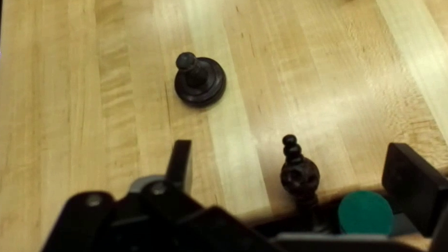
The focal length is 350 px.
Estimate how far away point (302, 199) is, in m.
0.20
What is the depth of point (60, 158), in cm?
26.1
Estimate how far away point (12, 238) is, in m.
0.25
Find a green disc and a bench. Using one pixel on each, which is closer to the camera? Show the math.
Green disc: at (366, 213), depth ≈ 19.4 cm
Bench: at (85, 134), depth ≈ 26.3 cm
Depths: 19.4 < 26.3
Closer: green disc
